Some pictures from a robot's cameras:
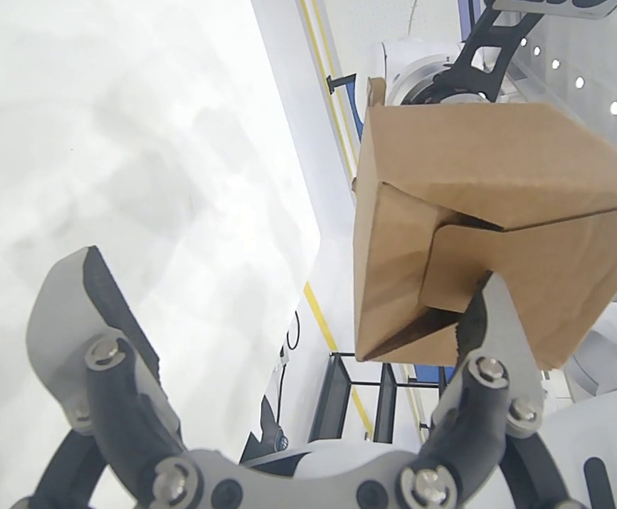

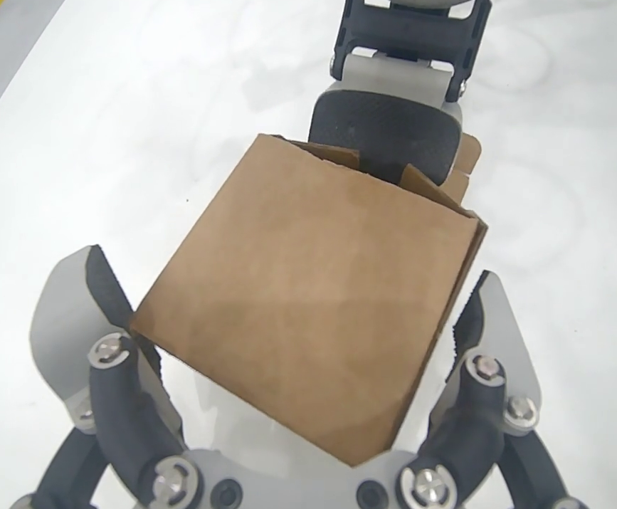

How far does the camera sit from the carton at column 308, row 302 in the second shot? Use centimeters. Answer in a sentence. The depth of the carton at column 308, row 302 in the second shot is 9.6 cm.
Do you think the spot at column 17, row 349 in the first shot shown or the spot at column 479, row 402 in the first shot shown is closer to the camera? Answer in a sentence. Between the spot at column 17, row 349 in the first shot shown and the spot at column 479, row 402 in the first shot shown, the one closer to the camera is the spot at column 479, row 402 in the first shot shown.
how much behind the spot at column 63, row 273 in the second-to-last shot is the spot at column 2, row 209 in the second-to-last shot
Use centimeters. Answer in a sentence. From the viewpoint, the spot at column 2, row 209 in the second-to-last shot is farther than the spot at column 63, row 273 in the second-to-last shot by approximately 12.3 cm.
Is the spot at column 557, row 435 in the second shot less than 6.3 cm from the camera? Nope.
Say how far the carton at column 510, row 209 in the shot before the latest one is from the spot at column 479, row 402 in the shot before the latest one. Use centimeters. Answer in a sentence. A string stretched from the carton at column 510, row 209 in the shot before the latest one to the spot at column 479, row 402 in the shot before the latest one would measure 5.4 cm.
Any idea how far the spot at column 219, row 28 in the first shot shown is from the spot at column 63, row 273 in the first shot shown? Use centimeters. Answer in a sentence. The spot at column 219, row 28 in the first shot shown and the spot at column 63, row 273 in the first shot shown sit about 49.4 cm from each other.
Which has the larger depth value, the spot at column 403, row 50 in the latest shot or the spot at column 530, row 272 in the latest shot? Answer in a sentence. Comparing the spot at column 530, row 272 in the latest shot and the spot at column 403, row 50 in the latest shot, the more distant object is the spot at column 530, row 272 in the latest shot.
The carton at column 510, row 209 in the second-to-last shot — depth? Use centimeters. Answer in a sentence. The carton at column 510, row 209 in the second-to-last shot has a depth from the camera of 9.6 cm.
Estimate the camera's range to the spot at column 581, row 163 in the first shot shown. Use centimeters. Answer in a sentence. The spot at column 581, row 163 in the first shot shown appears at a camera distance of 10.0 cm.
